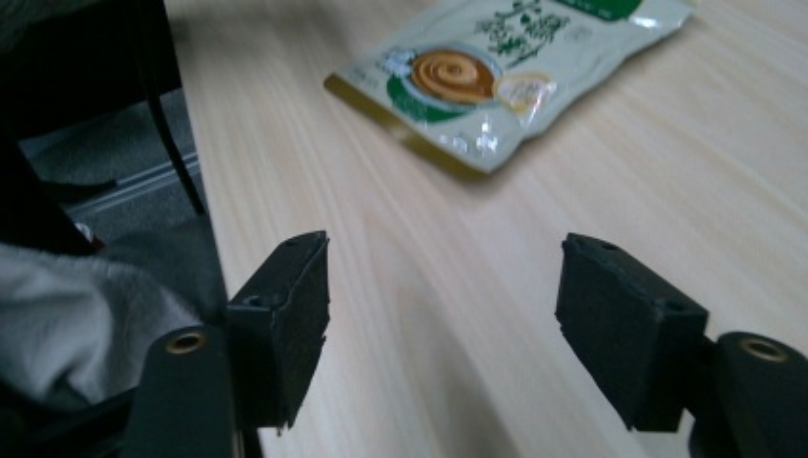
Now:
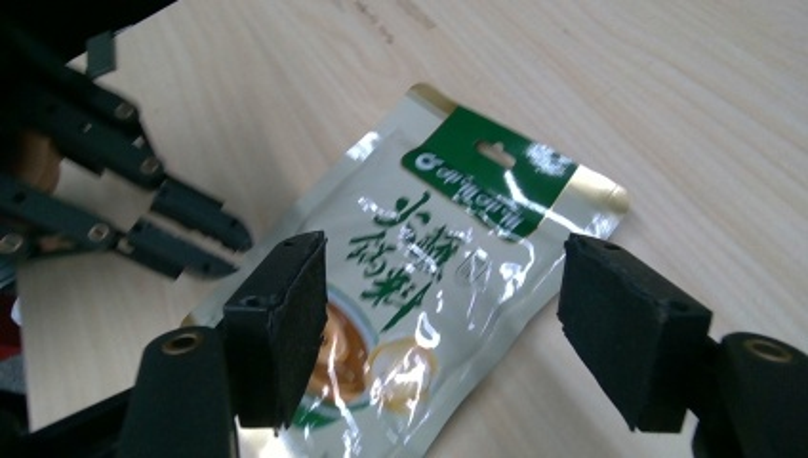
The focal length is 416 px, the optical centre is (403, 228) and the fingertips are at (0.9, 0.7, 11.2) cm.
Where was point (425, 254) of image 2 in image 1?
[539, 29]
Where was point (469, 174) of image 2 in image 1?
out of view
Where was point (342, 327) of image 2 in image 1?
[473, 64]
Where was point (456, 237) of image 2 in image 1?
[563, 20]
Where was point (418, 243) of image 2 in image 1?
[532, 24]
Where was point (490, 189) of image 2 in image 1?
out of view
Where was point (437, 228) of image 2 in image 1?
[547, 15]
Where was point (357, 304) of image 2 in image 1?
[486, 53]
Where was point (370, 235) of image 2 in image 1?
[493, 20]
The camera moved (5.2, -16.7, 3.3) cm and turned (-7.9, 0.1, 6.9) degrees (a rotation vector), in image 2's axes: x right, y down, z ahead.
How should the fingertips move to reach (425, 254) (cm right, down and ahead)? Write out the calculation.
Same point in image 1: (539, 29)
Lens distortion: small
Without the rotation = (539, 29) rotated by (7.9, -0.1, -6.9) degrees = (519, -63)
Disparity in y = -63 - 254 = -317 px
Pixels from centre = -63 - 228 = -291 px
Depth = (focal length · move down - pixels from centre · move ahead) / disparity = (416 · (-16.7) - (-291) · 3.3) / (-317) = (-6947.2 - (-960.3)) / (-317) = -5986.9 / (-317) = 18.9 cm
Right of the camera = (x - centre x) · depth / focal length = (425 - 403) · 18.9 / 416 = 1.0 cm
Down from the camera = (y - centre y) · depth / focal length = (254 - 228) · 18.9 / 416 = 1.2 cm
From the fingertips = (right, down, depth) - fingertips = (1.0, 1.2, 18.9) - (0.9, 0.7, 11.2) = (0.1, 0.5, 7.7) cm
Would closing now pinch that exact spot? no
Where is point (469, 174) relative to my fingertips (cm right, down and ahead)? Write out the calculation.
Same point in image 1: out of view, so can't triangulate
Depth ≈ 20.1 cm
Right of the camera = (x - centre x) · depth / focal length = (469 - 403) · 20.1 / 416 = 3.2 cm
Down from the camera = (y - centre y) · depth / focal length = (174 - 228) · 20.1 / 416 = -2.6 cm
From the fingertips = (right, down, depth) - fingertips = (3.2, -2.6, 20.1) - (0.9, 0.7, 11.2) = (2.3, -3.3, 8.9) cm
Would closing now pinch that exact spot? no
